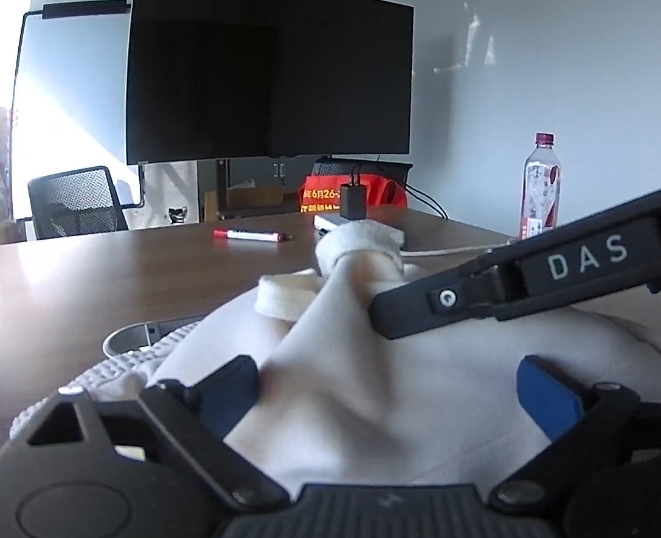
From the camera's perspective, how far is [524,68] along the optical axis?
6.680ft

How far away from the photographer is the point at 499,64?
2.176 m

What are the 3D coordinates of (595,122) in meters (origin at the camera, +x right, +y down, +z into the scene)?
(1.191, -0.672, 1.730)

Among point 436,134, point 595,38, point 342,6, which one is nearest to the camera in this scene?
point 595,38

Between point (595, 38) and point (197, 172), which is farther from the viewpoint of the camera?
point (197, 172)

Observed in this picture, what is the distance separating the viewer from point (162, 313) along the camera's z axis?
520 mm

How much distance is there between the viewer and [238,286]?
610 mm

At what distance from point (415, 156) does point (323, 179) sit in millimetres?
1750

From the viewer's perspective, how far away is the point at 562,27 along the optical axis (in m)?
1.759

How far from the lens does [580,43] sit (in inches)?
66.67

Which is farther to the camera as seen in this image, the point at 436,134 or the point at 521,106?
the point at 436,134

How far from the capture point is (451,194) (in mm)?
2695

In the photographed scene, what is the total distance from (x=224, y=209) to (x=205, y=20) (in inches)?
34.47

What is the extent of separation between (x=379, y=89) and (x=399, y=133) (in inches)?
10.32

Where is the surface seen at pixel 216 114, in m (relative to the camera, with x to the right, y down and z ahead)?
(-0.511, -0.663, 1.857)

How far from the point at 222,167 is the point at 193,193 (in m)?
0.248

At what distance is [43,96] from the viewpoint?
162.7 cm

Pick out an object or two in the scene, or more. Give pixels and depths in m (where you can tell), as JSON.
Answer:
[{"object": "cream-white fleece garment", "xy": [390, 403]}, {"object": "brown wooden table", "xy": [86, 281], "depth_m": 0.633}]
